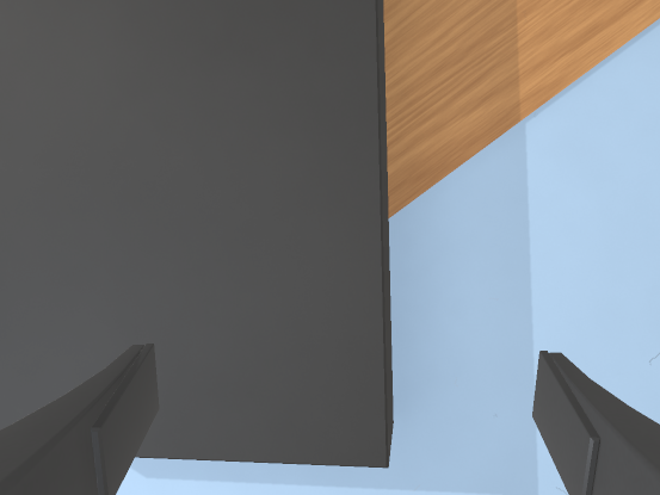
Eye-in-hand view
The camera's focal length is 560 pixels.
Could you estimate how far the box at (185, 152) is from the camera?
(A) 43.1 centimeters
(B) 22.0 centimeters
B
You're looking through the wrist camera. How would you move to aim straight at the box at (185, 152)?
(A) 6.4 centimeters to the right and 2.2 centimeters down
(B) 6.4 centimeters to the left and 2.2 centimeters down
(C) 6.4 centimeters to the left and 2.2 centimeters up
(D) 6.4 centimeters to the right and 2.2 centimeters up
C
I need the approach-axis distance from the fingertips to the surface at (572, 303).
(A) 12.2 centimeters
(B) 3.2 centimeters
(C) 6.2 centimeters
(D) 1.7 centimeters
A
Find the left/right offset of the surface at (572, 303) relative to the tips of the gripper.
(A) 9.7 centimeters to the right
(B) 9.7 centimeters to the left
A
